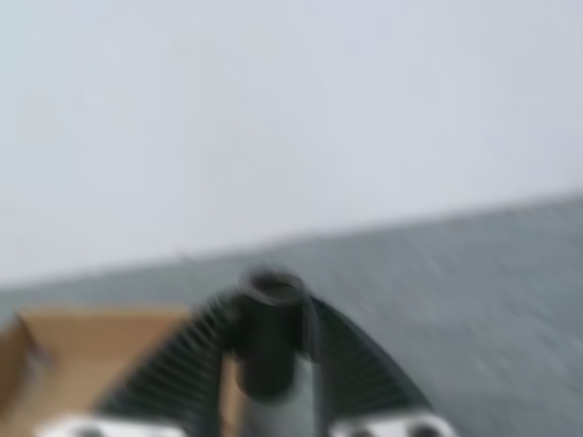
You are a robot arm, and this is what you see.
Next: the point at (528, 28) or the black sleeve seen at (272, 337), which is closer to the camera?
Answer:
The black sleeve seen at (272, 337), it seems.
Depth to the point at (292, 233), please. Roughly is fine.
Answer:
Roughly 41 centimetres.
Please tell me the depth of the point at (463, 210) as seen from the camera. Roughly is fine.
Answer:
41 centimetres or so.
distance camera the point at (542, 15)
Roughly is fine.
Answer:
Maybe 36 centimetres.
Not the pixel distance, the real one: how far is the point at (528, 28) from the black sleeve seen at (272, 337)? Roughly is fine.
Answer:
The distance is about 39 centimetres.
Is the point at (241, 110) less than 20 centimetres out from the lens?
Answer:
Nope.
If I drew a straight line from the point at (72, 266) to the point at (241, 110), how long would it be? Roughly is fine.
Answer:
About 22 centimetres, straight-line.
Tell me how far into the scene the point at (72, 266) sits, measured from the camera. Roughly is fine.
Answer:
The depth is 39 centimetres.
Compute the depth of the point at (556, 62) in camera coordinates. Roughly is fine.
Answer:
It's about 39 centimetres away.
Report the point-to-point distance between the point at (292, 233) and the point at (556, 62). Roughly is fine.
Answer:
That's roughly 30 centimetres.
